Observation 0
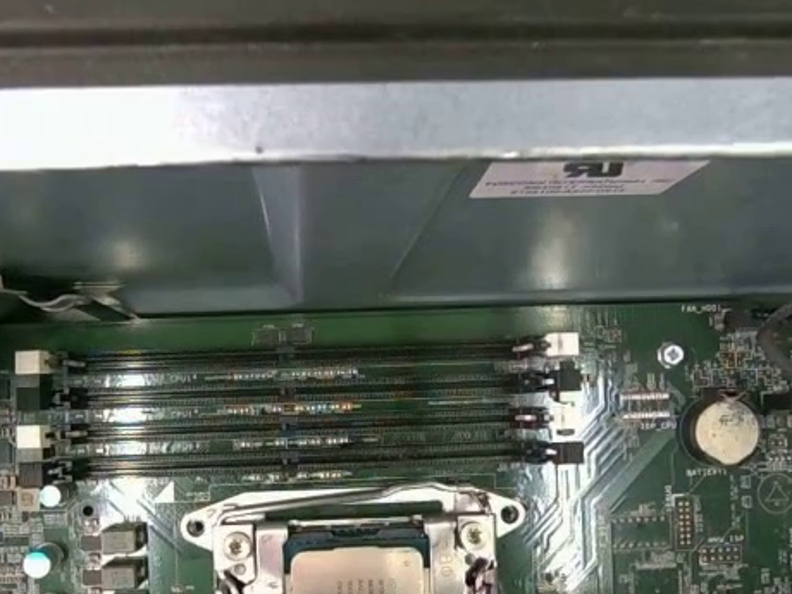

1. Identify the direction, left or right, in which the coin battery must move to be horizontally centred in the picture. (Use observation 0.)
left
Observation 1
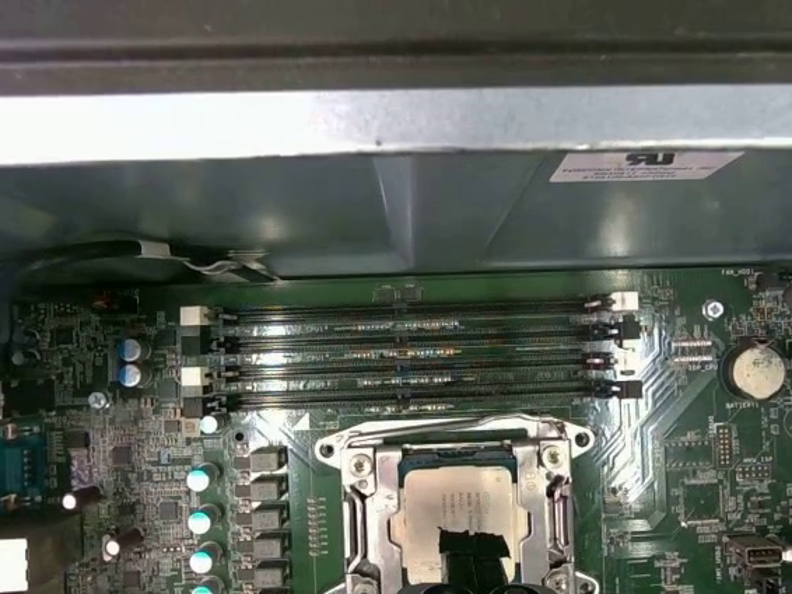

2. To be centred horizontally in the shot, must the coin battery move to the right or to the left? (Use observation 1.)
left
